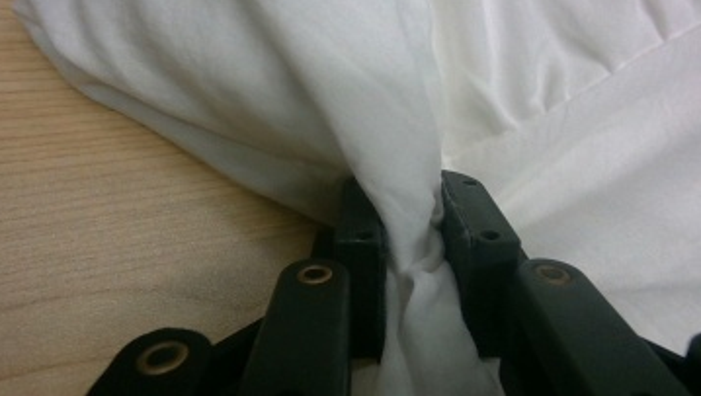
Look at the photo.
From the viewpoint, the point at (x=450, y=79) is farther than the point at (x=559, y=311) by approximately 6.6 cm.
Measured from the camera, the point at (x=22, y=55) is 11.8 cm away.
Measured in 3D, the distance from the point at (x=182, y=334) to the point at (x=22, y=55) is 10.3 cm.
Between the point at (x=233, y=313) and the point at (x=182, y=334), the one closer to the camera is the point at (x=182, y=334).
The real-world distance between the point at (x=0, y=238) and the point at (x=330, y=158) is approximately 7.4 cm.
